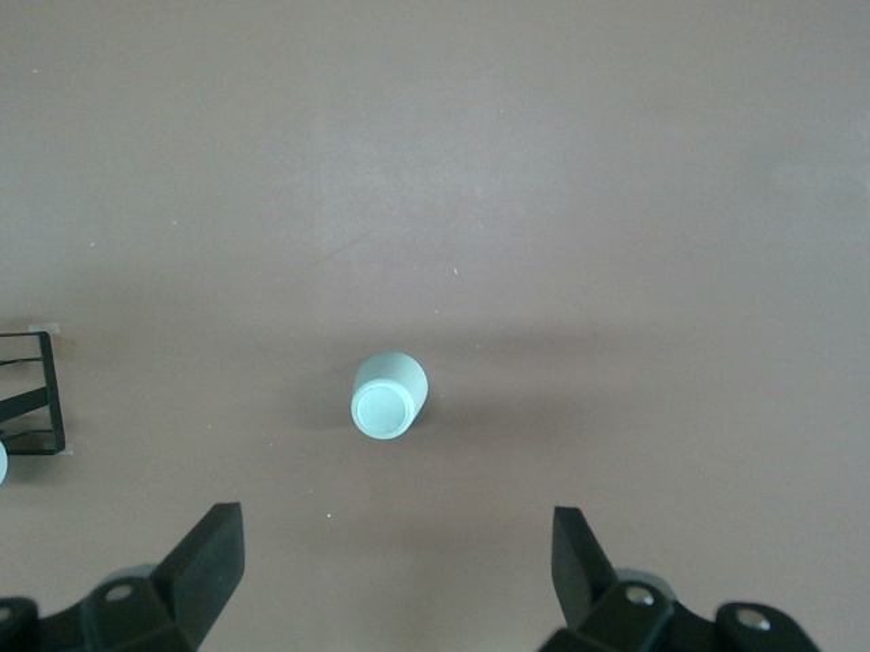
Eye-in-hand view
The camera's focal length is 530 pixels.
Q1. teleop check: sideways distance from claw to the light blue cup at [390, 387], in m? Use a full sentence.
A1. The horizontal offset in the image from the tool tip to the light blue cup at [390, 387] is 0.028m left.

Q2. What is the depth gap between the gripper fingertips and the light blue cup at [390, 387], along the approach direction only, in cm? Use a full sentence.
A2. In the pointing direction, the distance still to close between the jaws and the light blue cup at [390, 387] is 29.7cm.

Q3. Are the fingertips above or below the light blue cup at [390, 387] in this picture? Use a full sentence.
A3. The fingertips appear below the light blue cup at [390, 387] in the picture.

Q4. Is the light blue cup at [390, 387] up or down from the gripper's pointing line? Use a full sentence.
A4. In the gripper's own frame, the vertical direction toward the light blue cup at [390, 387] is down.

